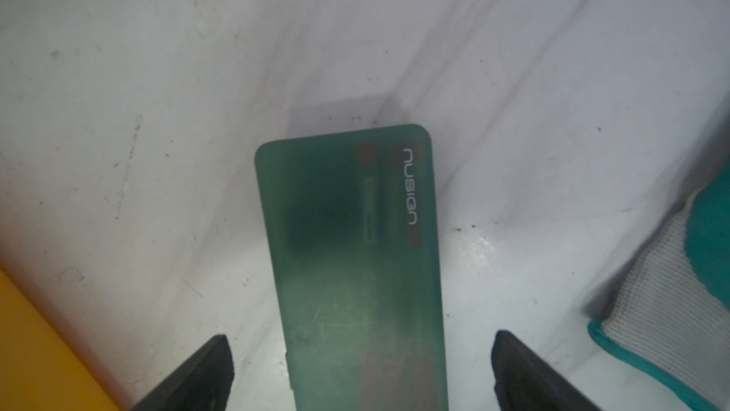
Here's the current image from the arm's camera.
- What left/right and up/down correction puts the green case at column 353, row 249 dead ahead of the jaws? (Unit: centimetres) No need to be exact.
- 0cm left, then 2cm up
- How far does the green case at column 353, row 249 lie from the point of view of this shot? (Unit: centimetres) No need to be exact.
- ~11cm
